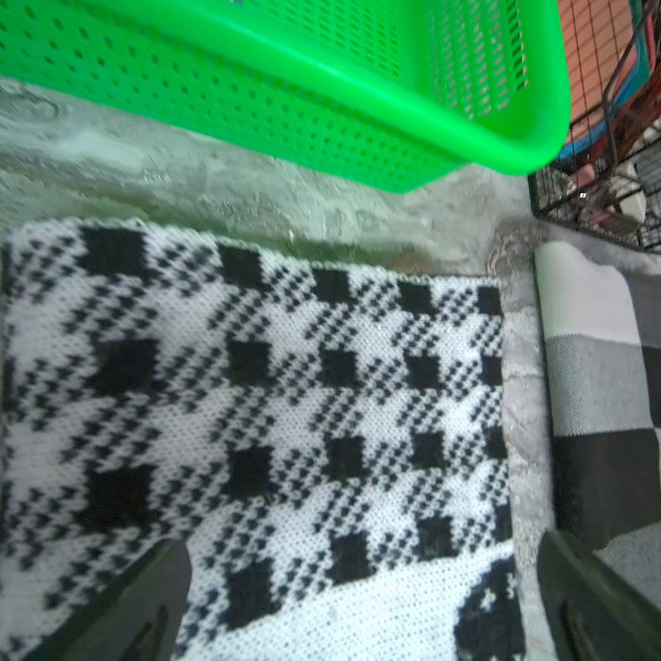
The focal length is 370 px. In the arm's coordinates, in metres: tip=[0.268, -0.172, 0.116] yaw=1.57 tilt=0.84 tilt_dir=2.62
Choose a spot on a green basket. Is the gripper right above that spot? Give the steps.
Green basket: at (382, 92)
Going straight down, the gripper lands at: (290, 507)
Gap right in the image ≈ 0.010 m
Gap up in the image ≈ 0.139 m
Image right, in the arm's axes = (cos(yaw), sin(yaw)) = (cos(1.57), sin(1.57)) = (0.001, 1.000)
Image up, in the arm's axes = (-sin(yaw), cos(yaw)) = (-1.000, 0.001)
Move = gap right × image right + gap up × image up = 0.010 × (0.001, 1.000) + 0.139 × (-1.000, 0.001) = (-0.139, 0.010) m
Target = tip + move = (0.268, -0.172) + (-0.139, 0.010) = (0.129, -0.162) m
Distance to move = √((-0.139)² + 0.010²) = 0.139 m
Lined up (within 0.02 m)? 0.139 ≥ 0.02, so no
